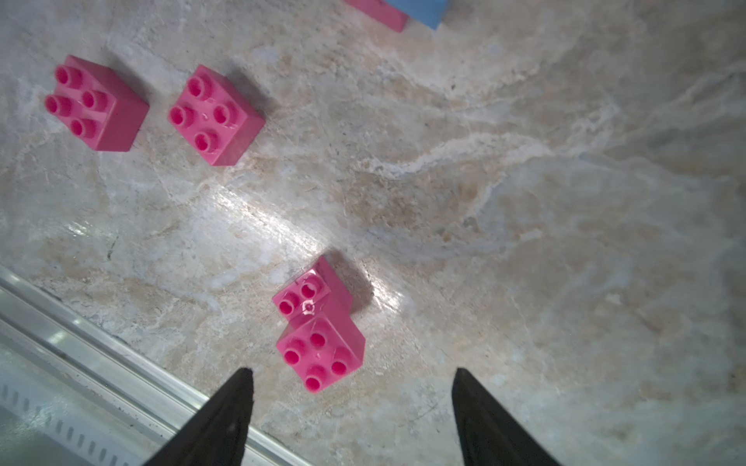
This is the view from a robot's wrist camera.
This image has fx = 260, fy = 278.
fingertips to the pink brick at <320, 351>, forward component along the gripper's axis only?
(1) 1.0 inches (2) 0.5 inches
1
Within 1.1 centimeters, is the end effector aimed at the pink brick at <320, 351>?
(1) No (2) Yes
1
